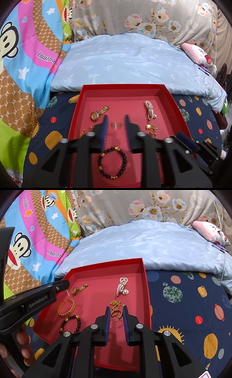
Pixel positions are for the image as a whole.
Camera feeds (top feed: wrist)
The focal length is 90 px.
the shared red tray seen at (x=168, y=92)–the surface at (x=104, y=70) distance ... 22.5 centimetres.
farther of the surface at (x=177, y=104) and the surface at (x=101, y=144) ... The surface at (x=177, y=104).
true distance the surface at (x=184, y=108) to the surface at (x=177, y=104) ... 3.3 centimetres.
